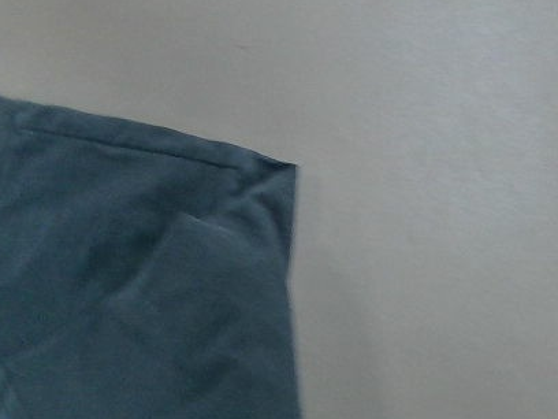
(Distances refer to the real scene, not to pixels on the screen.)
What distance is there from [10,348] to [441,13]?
0.278 metres

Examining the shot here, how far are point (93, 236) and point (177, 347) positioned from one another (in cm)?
7.4

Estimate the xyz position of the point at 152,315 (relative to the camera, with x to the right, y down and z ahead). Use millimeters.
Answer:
(-59, 50, 303)

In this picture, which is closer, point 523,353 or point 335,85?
point 523,353

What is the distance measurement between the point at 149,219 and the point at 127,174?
0.028 meters

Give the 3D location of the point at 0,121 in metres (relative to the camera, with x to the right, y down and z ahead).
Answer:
(-0.144, -0.045, 0.350)

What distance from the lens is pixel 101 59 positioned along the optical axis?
0.368m

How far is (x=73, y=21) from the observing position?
1.247 feet

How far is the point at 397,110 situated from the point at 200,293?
0.136m

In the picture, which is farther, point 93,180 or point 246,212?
point 93,180

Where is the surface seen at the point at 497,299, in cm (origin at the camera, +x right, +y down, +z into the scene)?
(10.0, 4.1, 28.1)

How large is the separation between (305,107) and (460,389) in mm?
162

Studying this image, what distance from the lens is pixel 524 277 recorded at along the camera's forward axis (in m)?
0.283

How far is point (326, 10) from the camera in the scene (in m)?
0.356

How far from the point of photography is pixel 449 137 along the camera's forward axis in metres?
0.316

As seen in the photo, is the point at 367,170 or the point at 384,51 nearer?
the point at 367,170

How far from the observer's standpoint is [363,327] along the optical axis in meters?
0.287

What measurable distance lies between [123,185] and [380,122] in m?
0.135

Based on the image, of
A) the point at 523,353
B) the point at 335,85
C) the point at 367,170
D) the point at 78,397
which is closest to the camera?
the point at 523,353

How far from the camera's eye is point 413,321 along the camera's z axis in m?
0.284

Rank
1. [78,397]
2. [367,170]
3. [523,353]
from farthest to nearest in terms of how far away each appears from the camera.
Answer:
[367,170], [78,397], [523,353]

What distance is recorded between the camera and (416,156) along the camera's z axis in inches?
12.39

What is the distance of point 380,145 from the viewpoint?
1.051 feet
